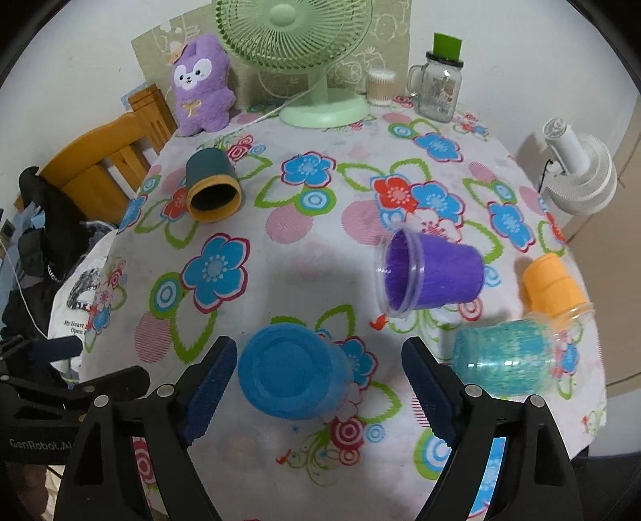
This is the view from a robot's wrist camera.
(1) In this picture, how far from the camera is the blue plastic cup near [290, 371], in m? Digits only.
Solution: 0.121
(2) Tell me how far into the scene the floral-clothed bench near [321, 209] sits, measured from the camera. Use m. Digits only.
Solution: 0.276
(3) The surface at [295, 414] and the surface at [140, 210]: which is further from the camera?
Solution: surface at [140, 210]
(4) Checking: how far is the surface at [129, 283] from my camera right now, in m? Digits only.
Solution: 0.252
(5) Let me know the depth of the surface at [388, 313]. Use m. Digits only.
Solution: 0.213
(6) Say how far the blue plastic cup near [290, 371] is from the floral-clothed bench near [321, 209]. Use m. Digits only.
Solution: 0.200
(7) Depth estimate for the surface at [163, 338], please. Use m. Digits only.
Solution: 0.216
(8) Out of the surface at [415, 152] and the surface at [121, 372], which one is the farther away?
Solution: surface at [415, 152]
